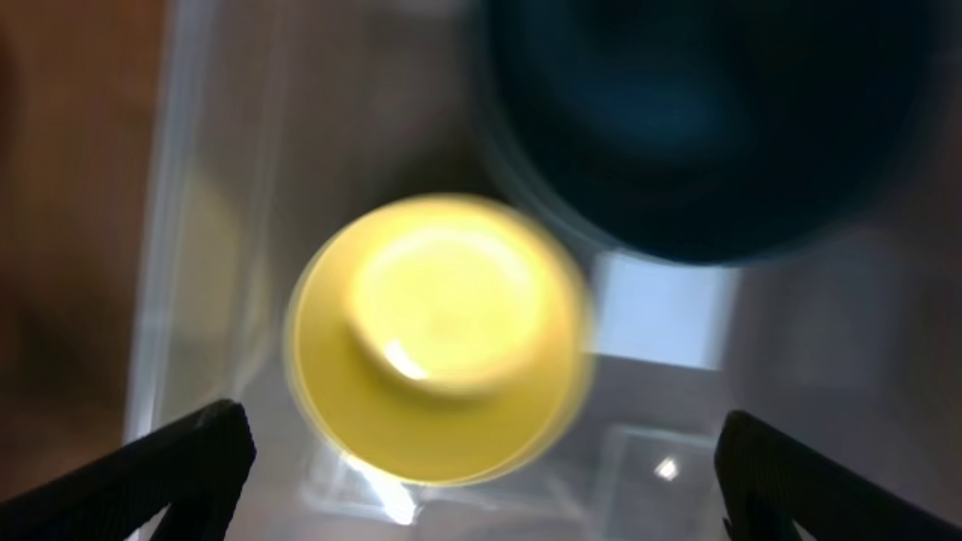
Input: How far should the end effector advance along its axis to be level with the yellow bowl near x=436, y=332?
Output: 5.3 in
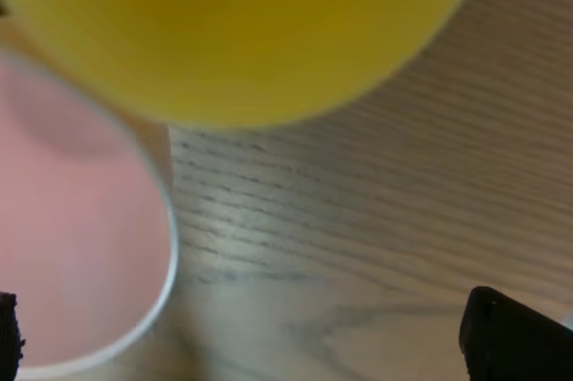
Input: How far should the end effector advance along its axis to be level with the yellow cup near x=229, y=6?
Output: 3.1 in
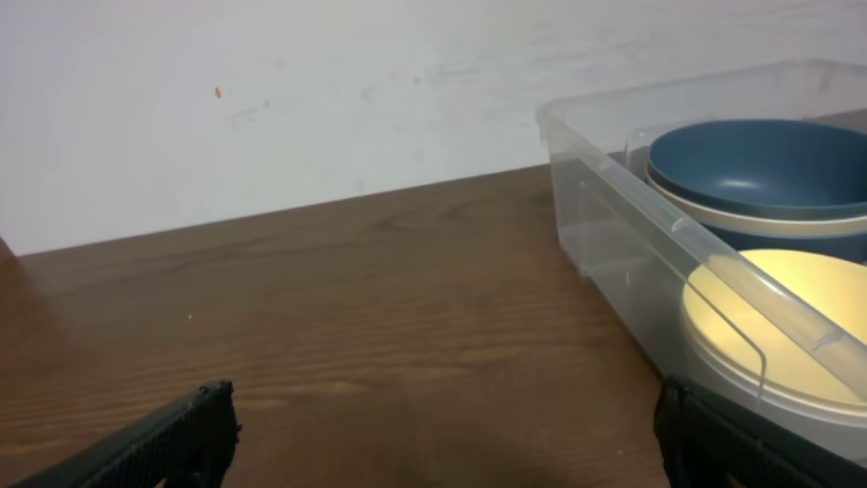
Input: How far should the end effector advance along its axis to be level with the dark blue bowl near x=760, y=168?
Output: 12.3 in
